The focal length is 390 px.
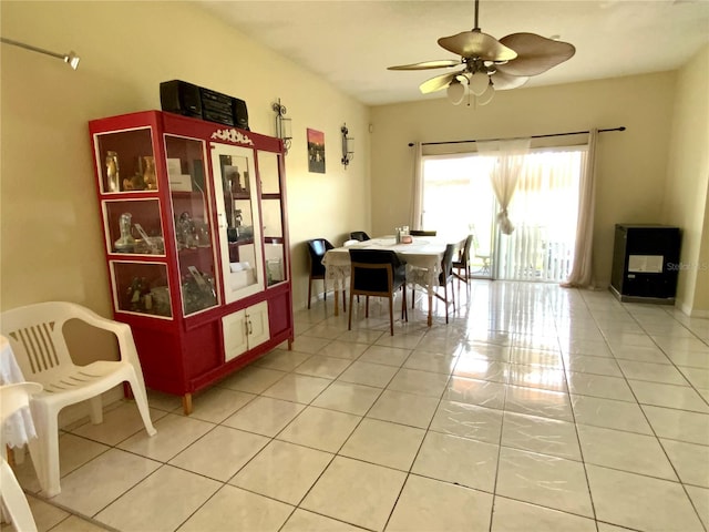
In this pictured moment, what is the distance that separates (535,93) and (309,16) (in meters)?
3.57

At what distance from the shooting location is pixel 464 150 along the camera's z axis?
5777mm

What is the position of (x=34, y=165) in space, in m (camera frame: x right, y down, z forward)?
(-1.68, -0.53, 2.07)

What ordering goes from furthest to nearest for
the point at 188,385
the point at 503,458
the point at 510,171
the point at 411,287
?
the point at 510,171
the point at 411,287
the point at 188,385
the point at 503,458

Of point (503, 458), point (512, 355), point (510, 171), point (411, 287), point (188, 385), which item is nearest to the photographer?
point (503, 458)

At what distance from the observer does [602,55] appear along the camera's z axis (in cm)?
416

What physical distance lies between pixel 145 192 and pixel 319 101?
3.07 meters

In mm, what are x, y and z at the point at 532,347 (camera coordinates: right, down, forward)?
(1483, 679, 3293)

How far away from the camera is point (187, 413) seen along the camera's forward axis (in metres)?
2.38

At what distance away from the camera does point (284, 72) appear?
159 inches

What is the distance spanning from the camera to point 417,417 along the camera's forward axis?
229cm

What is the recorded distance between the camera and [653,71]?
476cm

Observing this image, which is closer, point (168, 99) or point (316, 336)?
point (168, 99)

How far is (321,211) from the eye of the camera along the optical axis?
492 centimetres

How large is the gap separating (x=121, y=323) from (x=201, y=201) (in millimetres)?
859

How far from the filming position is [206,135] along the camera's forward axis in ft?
7.93

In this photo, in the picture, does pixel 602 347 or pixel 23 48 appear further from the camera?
pixel 602 347

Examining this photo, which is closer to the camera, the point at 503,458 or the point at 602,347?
the point at 503,458

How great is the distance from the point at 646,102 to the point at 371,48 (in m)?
3.63

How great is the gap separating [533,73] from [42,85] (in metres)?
3.04

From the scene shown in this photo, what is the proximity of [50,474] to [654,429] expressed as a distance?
117 inches

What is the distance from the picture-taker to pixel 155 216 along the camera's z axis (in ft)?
7.46

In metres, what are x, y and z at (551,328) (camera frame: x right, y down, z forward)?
(1.87, 0.59, 3.75)
